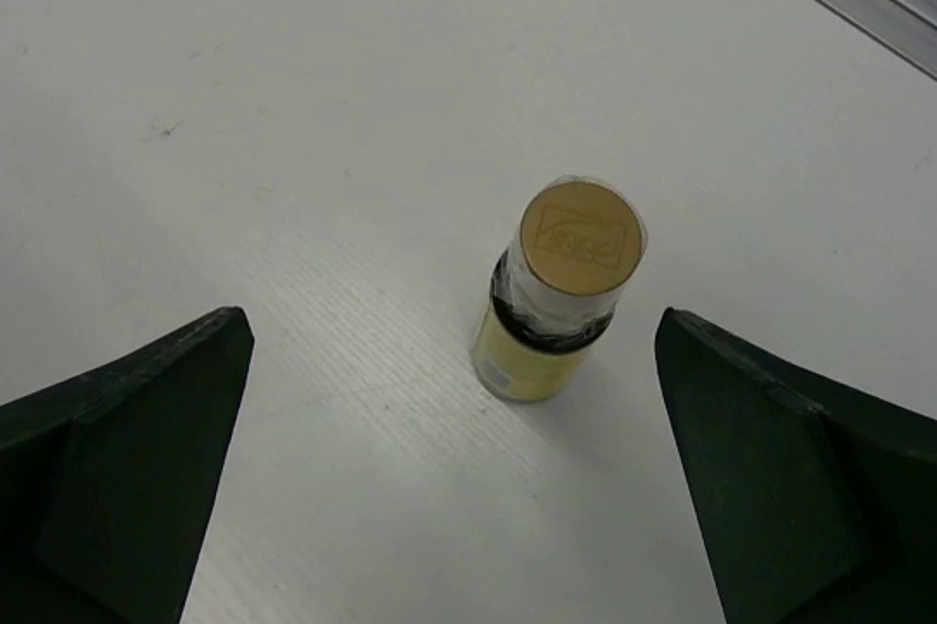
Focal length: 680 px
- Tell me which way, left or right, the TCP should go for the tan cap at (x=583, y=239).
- Right.
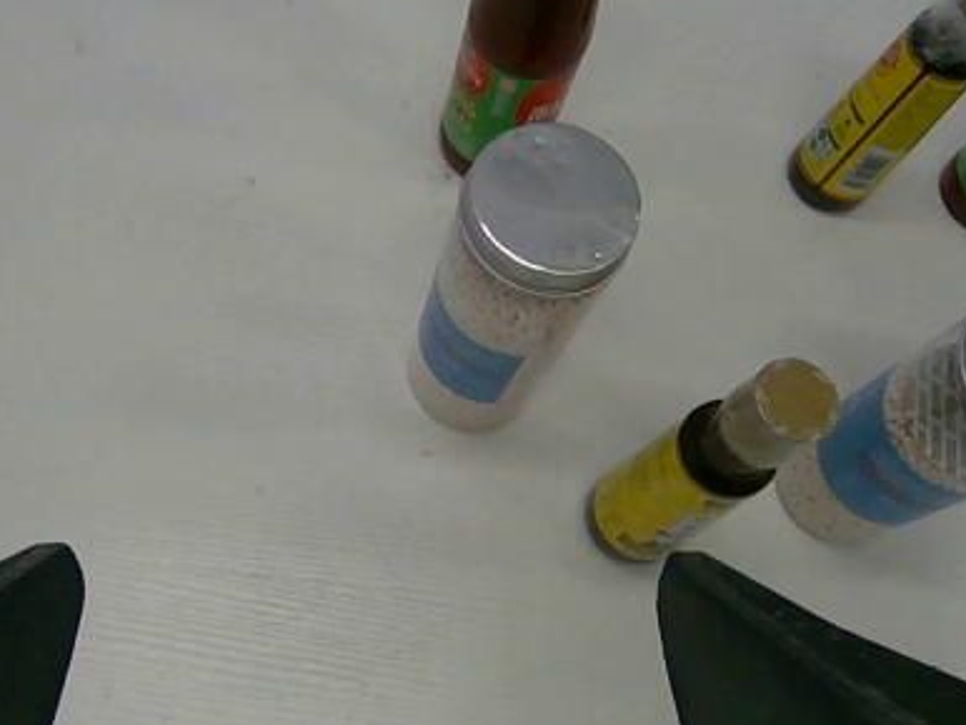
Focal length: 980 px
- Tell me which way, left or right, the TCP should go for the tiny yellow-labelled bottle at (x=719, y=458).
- Right.
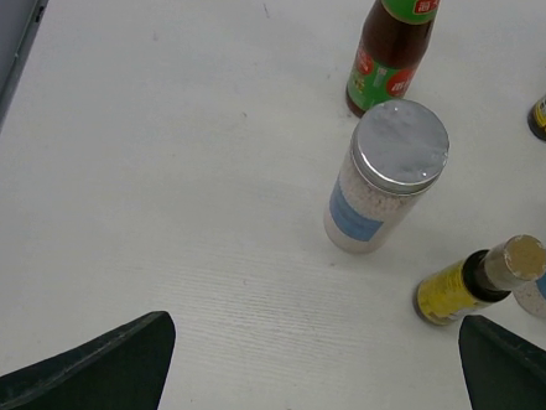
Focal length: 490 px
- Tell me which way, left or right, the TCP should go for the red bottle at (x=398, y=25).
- Right.
